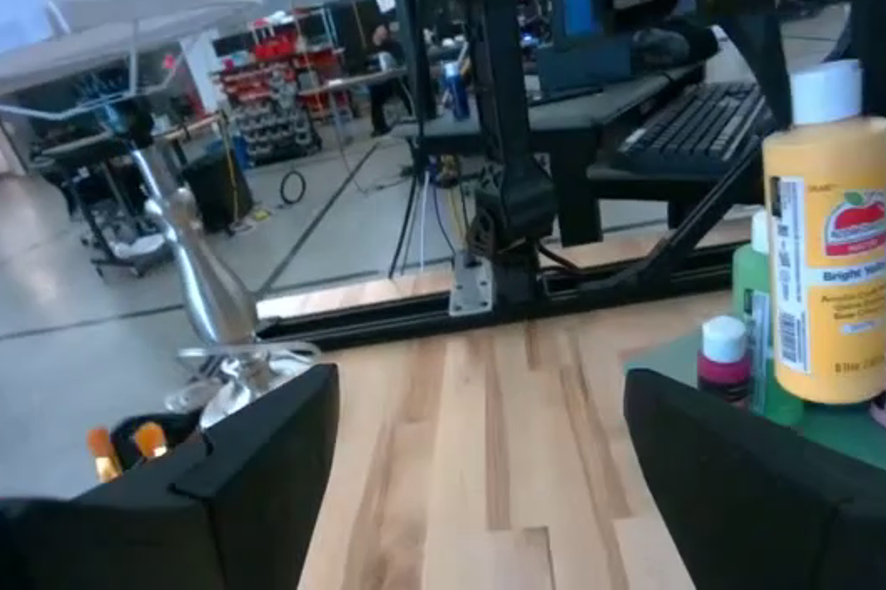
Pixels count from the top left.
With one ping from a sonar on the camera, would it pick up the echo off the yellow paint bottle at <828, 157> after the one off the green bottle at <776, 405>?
no
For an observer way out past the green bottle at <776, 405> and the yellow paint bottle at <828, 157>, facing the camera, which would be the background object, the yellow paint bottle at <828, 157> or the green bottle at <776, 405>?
the yellow paint bottle
